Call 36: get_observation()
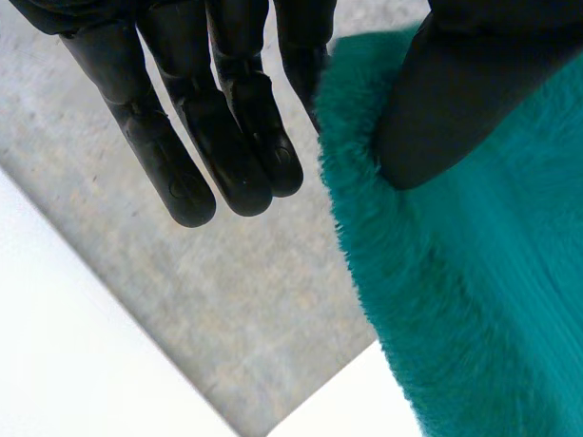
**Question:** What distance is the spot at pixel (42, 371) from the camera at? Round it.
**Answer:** About 43 centimeters

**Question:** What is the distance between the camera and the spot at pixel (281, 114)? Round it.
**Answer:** About 68 centimeters

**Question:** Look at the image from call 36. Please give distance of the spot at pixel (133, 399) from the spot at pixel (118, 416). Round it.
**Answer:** About 5 centimeters

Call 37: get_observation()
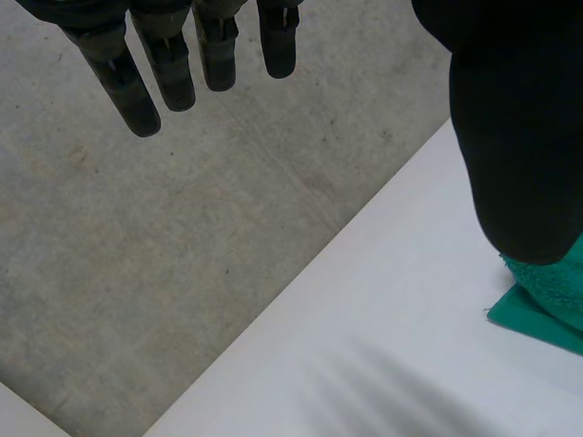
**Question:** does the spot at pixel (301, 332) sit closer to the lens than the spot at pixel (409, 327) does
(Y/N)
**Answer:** N

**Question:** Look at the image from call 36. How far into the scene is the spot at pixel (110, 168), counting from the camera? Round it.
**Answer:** About 66 centimeters

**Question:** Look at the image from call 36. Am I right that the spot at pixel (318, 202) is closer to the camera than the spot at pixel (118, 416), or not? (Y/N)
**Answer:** N

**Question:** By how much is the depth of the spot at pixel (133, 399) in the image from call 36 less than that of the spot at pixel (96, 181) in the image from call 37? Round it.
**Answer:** 9 centimeters

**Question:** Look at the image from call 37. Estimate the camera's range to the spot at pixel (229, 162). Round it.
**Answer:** About 68 centimeters

